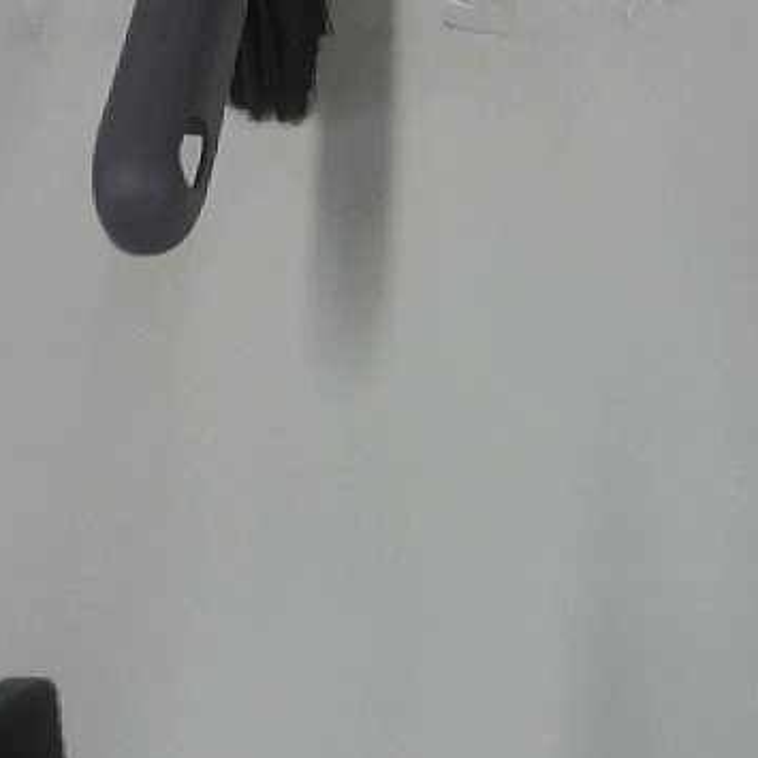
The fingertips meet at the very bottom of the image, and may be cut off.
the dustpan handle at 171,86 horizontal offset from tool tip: Left: 8.3 cm
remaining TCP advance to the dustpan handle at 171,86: 21.4 cm
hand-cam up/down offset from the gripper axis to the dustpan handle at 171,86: Up: 6.7 cm
